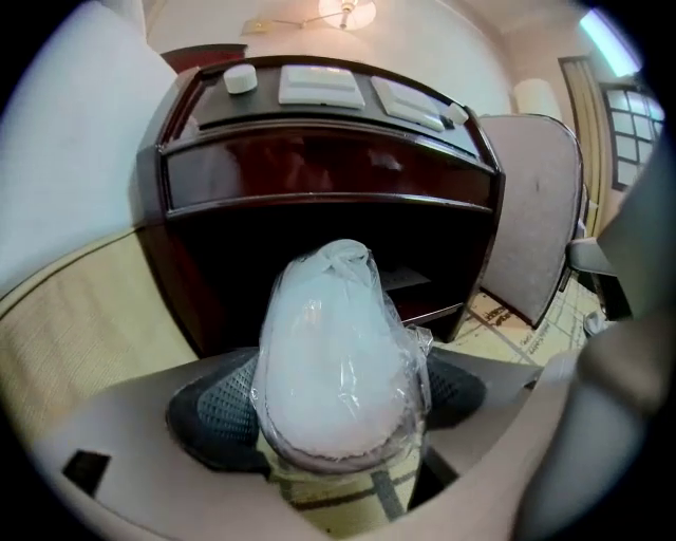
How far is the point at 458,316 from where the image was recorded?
288 mm

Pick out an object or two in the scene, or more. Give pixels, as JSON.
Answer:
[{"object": "pack", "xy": [332, 339]}]

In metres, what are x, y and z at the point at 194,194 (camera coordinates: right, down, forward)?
(-0.129, -0.067, 0.113)

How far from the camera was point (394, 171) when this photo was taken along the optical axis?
5.76 inches

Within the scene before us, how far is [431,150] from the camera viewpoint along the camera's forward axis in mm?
143

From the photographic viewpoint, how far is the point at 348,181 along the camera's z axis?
0.14 m

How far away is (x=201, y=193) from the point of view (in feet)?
0.38

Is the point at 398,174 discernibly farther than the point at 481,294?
No

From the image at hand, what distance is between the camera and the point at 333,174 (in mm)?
136

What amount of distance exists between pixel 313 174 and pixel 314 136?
1.38 inches

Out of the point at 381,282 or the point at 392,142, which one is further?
the point at 381,282

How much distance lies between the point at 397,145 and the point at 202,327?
0.31 metres

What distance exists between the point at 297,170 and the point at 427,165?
5.68 inches

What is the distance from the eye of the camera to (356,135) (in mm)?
124

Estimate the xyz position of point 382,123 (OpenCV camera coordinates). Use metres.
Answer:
(0.052, -0.152, 0.131)

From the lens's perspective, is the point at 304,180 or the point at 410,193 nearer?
the point at 304,180

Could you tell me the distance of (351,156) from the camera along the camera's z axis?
132mm

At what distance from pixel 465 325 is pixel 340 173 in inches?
19.61
